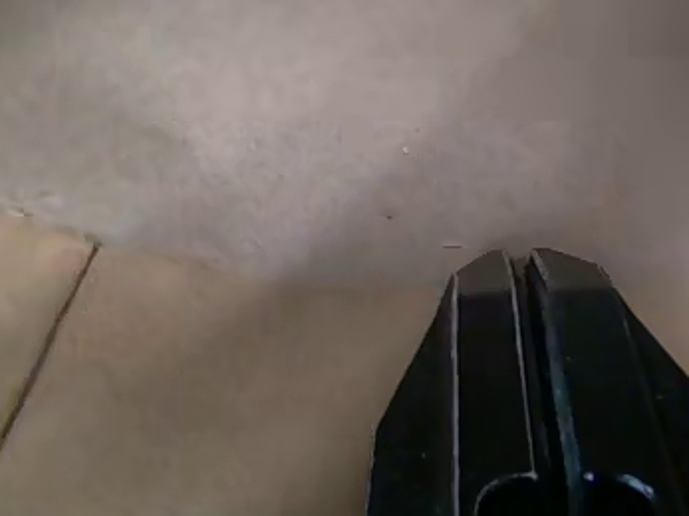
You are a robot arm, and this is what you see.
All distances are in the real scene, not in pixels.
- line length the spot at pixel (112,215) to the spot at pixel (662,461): 0.08 meters.
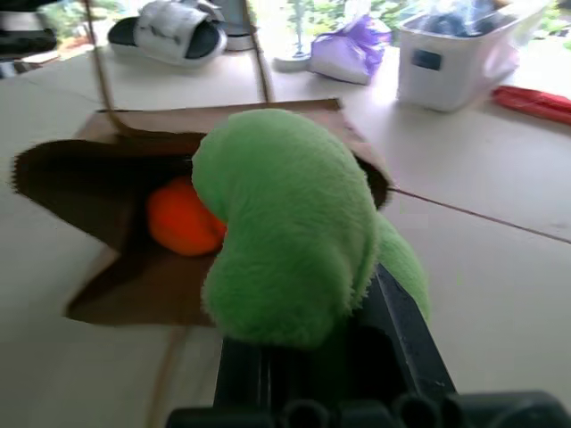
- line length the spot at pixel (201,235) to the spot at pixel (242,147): 0.17 meters.
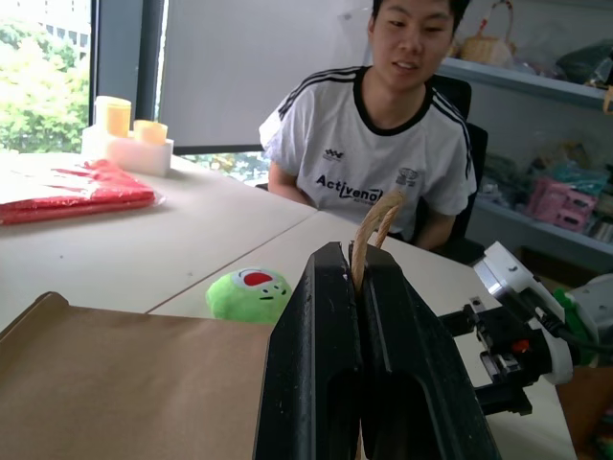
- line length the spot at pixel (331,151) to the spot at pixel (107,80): 0.63 meters.
